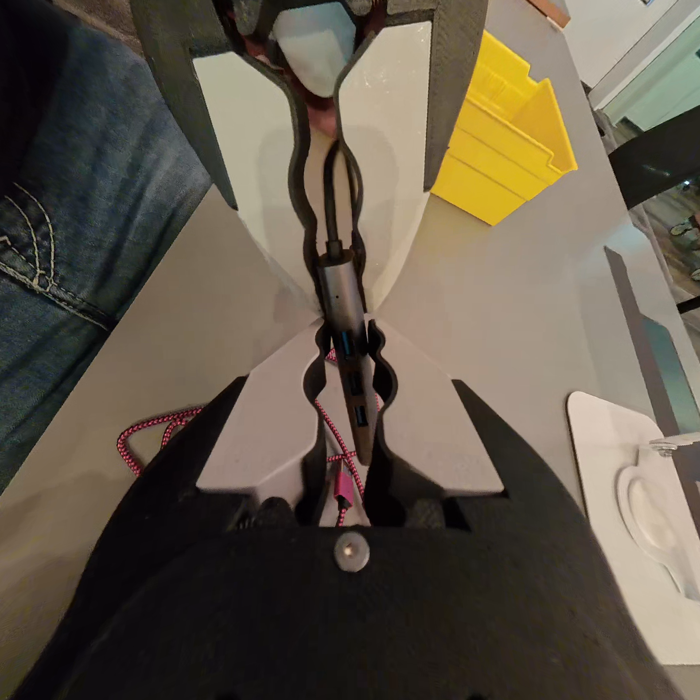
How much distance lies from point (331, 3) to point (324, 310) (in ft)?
0.310

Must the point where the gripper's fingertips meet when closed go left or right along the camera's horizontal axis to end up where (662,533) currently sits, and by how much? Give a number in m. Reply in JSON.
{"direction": "right", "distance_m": 0.305}

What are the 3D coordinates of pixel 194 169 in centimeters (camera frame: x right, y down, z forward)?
(-13.9, -16.1, 26.2)

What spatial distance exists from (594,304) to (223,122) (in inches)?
20.66

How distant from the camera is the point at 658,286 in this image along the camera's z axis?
0.553 metres

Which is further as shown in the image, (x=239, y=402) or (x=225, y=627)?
(x=239, y=402)

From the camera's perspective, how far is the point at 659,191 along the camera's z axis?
2.725 feet

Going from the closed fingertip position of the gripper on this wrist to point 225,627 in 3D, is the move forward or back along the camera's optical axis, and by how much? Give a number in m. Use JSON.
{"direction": "back", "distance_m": 0.111}

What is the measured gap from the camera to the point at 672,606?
0.265 m

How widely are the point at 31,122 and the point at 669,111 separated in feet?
20.606

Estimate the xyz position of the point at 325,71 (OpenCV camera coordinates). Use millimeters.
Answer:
(-9, -96, 101)

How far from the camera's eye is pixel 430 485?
2.53 inches

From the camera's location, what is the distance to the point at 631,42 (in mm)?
3420

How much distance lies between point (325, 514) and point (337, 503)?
0.010 meters

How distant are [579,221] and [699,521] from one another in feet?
1.532

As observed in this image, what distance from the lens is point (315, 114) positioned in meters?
0.128

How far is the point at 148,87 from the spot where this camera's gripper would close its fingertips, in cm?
28.2

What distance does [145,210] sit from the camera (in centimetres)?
23.9

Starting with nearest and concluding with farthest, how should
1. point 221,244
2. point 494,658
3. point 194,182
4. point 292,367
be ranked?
point 494,658, point 292,367, point 221,244, point 194,182

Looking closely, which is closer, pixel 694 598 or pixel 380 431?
pixel 380 431

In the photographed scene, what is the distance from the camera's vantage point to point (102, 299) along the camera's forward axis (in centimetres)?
22.4

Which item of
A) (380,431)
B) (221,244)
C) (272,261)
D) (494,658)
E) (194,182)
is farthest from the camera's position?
(194,182)

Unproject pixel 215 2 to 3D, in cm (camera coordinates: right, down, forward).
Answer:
(-3.6, -9.3, 7.9)

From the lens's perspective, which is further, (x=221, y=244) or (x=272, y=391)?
(x=221, y=244)

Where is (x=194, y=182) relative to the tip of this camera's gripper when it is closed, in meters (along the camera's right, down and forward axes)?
(-0.139, -0.134, 0.109)

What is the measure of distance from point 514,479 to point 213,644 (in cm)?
6.2

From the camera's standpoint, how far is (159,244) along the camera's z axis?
0.816ft
